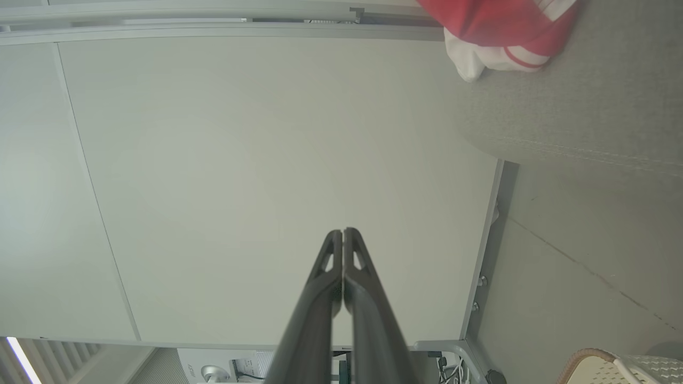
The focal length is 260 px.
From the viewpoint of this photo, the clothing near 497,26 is 7.6 inches away.
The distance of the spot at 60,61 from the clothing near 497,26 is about 36.1 inches.
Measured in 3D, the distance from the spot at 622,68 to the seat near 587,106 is 1.4 inches.
